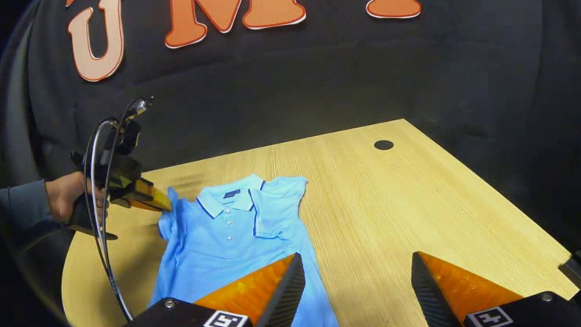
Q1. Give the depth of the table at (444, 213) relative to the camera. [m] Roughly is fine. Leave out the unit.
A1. 0.37

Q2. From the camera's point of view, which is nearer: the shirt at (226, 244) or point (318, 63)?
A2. shirt at (226, 244)

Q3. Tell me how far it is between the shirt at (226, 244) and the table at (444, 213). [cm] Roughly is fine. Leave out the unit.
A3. 39

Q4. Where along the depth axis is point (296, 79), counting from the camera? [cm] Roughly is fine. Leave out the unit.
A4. 61

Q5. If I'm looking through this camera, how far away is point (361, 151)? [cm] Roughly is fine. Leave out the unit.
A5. 61

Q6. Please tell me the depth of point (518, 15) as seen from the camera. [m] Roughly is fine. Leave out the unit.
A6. 0.35

